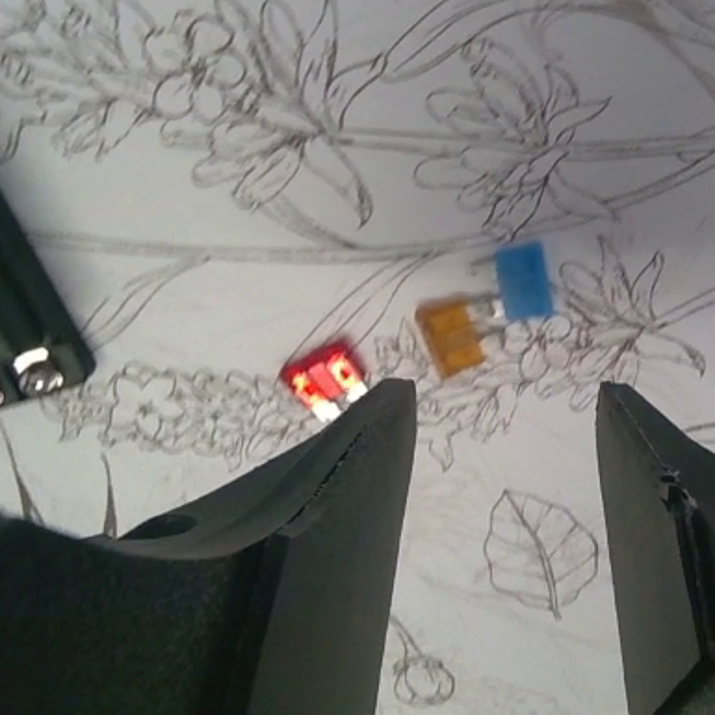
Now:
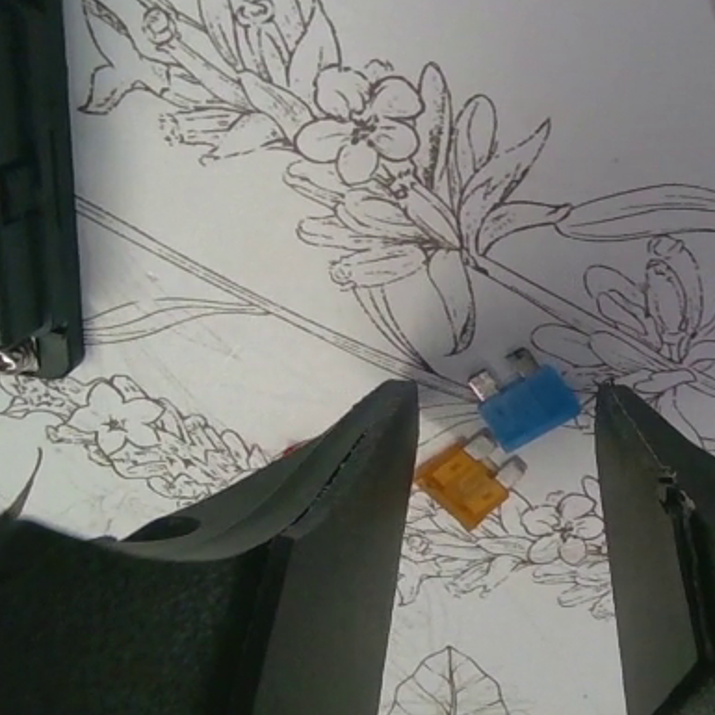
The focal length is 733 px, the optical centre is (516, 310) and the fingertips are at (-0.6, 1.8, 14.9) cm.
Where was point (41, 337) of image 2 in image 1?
[49, 350]
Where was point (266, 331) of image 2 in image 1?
[215, 275]
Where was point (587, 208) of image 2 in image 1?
[399, 49]
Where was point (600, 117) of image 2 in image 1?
out of view
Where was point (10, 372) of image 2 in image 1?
[46, 395]
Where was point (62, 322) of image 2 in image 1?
[59, 334]
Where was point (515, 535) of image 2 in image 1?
[501, 362]
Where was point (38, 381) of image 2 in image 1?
[72, 398]
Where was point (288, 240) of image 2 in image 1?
[191, 190]
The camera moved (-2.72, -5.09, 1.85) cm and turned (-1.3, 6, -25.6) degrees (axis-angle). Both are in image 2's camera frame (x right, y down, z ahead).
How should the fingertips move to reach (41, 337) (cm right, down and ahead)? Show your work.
In image 1: (49, 350)
Lens distortion: small
With the camera's turn undone = (49, 350) rotated by (1.3, -6, 25.6) degrees = (-30, 97)
Disparity in y = 97 - 337 = -240 px
Pixels from centre = 97 - 310 = -213 px
Depth = (focal length * move down - pixels from centre * move ahead) / disparity = (733 * (-5.09) - (-213) * 1.85) / (-240) = (-3730.97 - (-394.05)) / (-240) = -3336.92 / (-240) = 13.9 cm
Right of the camera = (x - centre x) * depth / focal length = (41 - 516) * 13.9 / 733 = -9.0 cm
Down from the camera = (y - centre y) * depth / focal length = (337 - 310) * 13.9 / 733 = 0.5 cm
From the fingertips = (right, down, depth) - fingertips = (-9.0, 0.5, 13.9) - (-0.6, 1.8, 14.9) = (-8.4, -1.3, -1.0) cm
Between the fingers? no
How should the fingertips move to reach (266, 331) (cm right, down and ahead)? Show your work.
In image 1: (215, 275)
Lens distortion: small
With the camera's turn undone = (215, 275) rotated by (1.3, -6, 25.6) degrees = (174, 106)
Disparity in y = 106 - 331 = -225 px
Pixels from centre = 106 - 310 = -204 px
Depth = (focal length * move down - pixels from centre * move ahead) / disparity = (733 * (-5.09) - (-204) * 1.85) / (-225) = (-3730.97 - (-377.4)) / (-225) = -3353.57 / (-225) = 14.9 cm
Right of the camera = (x - centre x) * depth / focal length = (266 - 516) * 14.9 / 733 = -5.1 cm
Down from the camera = (y - centre y) * depth / focal length = (331 - 310) * 14.9 / 733 = 0.4 cm
From the fingertips = (right, down, depth) - fingertips = (-5.1, 0.4, 14.9) - (-0.6, 1.8, 14.9) = (-4.5, -1.4, 0.0) cm
Between the fingers? maybe
